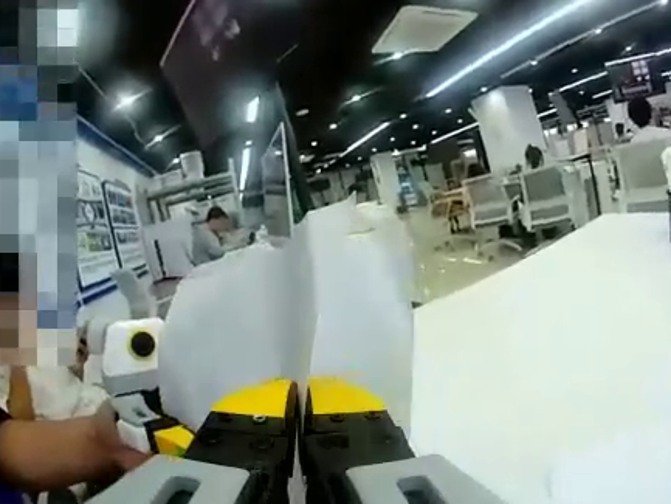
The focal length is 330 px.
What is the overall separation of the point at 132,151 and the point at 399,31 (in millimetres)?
3863

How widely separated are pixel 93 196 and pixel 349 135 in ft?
11.646

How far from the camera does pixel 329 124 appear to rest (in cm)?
462.2

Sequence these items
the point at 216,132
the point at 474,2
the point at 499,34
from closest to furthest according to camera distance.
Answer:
the point at 216,132
the point at 474,2
the point at 499,34

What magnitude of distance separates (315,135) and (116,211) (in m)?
2.984

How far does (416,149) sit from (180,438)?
5062mm

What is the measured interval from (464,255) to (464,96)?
2811mm

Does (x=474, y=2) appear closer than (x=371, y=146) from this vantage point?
Yes

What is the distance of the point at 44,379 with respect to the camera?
0.511 m

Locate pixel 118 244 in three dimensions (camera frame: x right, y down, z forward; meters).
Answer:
(-2.390, -0.057, 3.043)

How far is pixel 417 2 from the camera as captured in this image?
7.130 ft

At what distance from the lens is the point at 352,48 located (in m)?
3.195

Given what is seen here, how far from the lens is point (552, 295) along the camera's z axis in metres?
0.430

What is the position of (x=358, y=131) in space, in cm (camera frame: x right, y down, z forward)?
(37.6, -179.7, 464.4)

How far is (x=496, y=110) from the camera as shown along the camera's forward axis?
4665 millimetres

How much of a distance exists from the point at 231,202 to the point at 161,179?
1.253 metres

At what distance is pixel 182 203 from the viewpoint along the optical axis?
461.0cm

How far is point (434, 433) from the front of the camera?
0.247 m

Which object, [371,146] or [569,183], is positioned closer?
[569,183]

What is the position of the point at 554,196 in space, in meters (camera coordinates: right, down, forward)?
(1.956, -0.451, 2.392)

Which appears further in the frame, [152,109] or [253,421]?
[152,109]

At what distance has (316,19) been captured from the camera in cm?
251.9

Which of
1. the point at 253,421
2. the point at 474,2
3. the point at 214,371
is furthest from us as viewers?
the point at 474,2
